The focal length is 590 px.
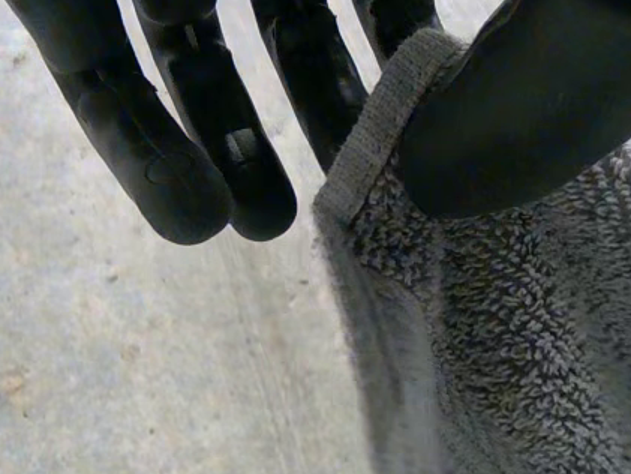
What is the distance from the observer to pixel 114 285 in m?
0.665

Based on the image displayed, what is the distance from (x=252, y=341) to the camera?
0.688 metres

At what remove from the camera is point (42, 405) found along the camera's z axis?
61.3cm

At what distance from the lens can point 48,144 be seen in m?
0.689

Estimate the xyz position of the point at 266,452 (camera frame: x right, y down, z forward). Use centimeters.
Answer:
(-5.4, 24.0, 65.7)

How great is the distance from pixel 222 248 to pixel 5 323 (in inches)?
9.35

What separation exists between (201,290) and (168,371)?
0.097 m

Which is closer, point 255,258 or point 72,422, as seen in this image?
point 72,422

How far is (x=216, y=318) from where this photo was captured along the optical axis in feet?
2.245

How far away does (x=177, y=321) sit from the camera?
67.1 centimetres

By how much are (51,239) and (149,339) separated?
0.152m

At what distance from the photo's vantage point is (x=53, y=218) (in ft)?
2.190

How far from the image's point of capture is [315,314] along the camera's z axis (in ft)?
2.355

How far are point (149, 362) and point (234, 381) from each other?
9.5cm

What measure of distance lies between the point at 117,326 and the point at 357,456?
0.309 metres

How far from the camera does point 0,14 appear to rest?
2.349ft

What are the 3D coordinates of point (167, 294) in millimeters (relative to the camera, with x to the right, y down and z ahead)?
(-166, 65, 677)

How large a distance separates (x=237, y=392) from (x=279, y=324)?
0.091m

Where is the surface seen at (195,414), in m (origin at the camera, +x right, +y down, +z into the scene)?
(-0.130, 0.194, 0.648)
